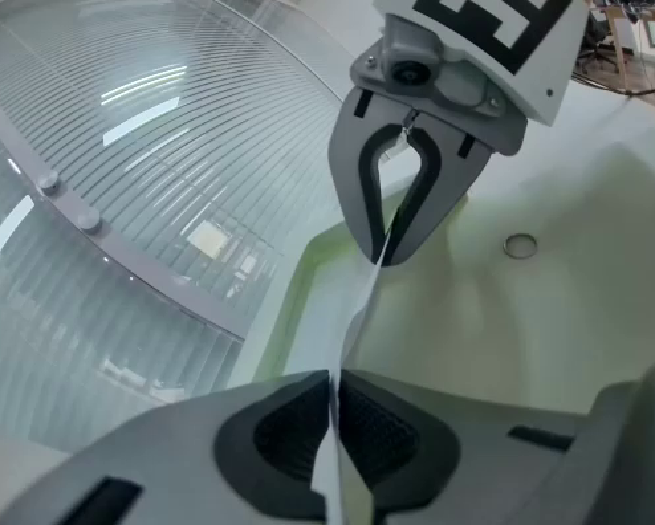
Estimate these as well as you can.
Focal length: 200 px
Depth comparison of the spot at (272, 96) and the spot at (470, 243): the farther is the spot at (272, 96).
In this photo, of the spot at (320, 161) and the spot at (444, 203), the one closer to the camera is the spot at (444, 203).
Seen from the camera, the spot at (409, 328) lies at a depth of one hundred thirty-eight millimetres.
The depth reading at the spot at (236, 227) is three hundred one millimetres.
